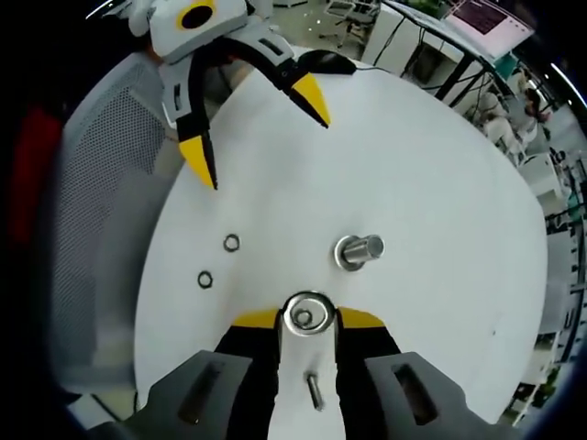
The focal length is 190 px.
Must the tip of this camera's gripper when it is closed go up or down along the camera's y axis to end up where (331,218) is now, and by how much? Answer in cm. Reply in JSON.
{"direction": "up", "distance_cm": 6.8}

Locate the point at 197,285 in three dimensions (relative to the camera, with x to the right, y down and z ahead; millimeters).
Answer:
(-109, 65, 181)

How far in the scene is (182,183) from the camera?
20.5 centimetres

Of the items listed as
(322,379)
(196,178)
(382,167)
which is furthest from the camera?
(382,167)

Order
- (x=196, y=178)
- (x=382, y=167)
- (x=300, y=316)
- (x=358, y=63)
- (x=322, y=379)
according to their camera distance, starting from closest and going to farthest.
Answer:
(x=300, y=316) → (x=322, y=379) → (x=196, y=178) → (x=382, y=167) → (x=358, y=63)

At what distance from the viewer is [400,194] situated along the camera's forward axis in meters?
0.224

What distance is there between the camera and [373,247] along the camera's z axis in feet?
0.447

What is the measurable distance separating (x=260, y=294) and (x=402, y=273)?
0.161 meters

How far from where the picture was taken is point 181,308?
0.173m

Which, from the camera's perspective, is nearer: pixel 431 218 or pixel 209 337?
pixel 209 337

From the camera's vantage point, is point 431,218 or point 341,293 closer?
point 341,293

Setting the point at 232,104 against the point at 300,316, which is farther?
the point at 232,104

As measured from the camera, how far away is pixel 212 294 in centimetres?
18.0

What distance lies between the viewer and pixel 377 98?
26.5 centimetres

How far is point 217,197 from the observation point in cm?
20.4

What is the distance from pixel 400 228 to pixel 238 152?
0.218 m

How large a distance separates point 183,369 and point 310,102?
0.183 meters

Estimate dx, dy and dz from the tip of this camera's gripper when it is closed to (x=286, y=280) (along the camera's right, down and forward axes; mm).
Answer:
(-17, -6, 65)

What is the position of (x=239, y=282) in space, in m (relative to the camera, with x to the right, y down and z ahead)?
(-0.061, 0.059, 0.186)

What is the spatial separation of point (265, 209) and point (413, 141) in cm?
24.7

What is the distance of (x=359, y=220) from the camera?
0.211m

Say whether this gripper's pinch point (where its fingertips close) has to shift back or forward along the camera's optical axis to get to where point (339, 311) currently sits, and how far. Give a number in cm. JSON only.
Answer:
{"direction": "back", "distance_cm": 2.1}

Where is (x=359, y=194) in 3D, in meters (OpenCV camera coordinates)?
(0.069, -0.035, 0.218)

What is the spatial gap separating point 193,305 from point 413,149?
0.358 meters

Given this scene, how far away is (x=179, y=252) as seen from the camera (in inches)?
7.35

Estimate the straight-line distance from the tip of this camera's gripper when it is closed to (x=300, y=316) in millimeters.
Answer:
6

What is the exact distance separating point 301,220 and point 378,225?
0.089m
